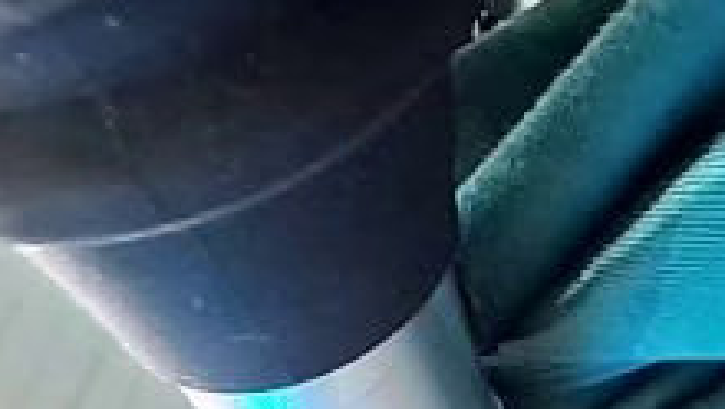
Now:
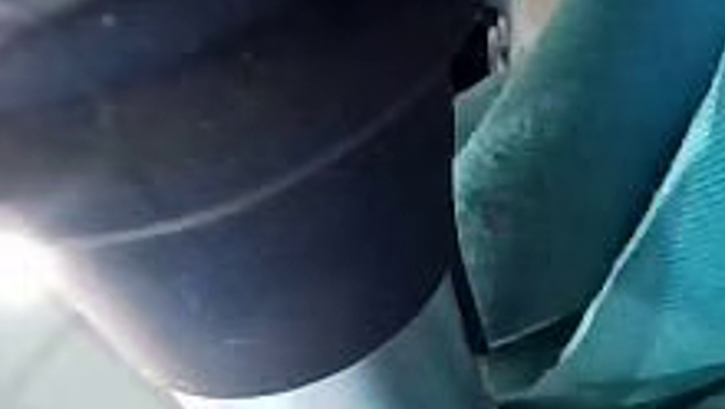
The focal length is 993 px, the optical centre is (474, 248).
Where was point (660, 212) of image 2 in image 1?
moved
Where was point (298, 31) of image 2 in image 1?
on the gripper
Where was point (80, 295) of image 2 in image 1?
on the gripper
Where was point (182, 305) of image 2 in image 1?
on the gripper
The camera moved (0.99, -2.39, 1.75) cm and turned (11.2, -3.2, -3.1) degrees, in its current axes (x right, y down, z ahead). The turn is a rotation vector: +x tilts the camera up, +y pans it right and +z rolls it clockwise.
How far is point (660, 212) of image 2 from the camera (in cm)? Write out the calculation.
Same point in image 1: it moved, so can't triangulate
Estimated depth ≈ 8.2 cm
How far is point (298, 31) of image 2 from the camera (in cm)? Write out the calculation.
Same point in image 1: it moves with the camera, so can't triangulate
Estimated depth ≈ 5.7 cm
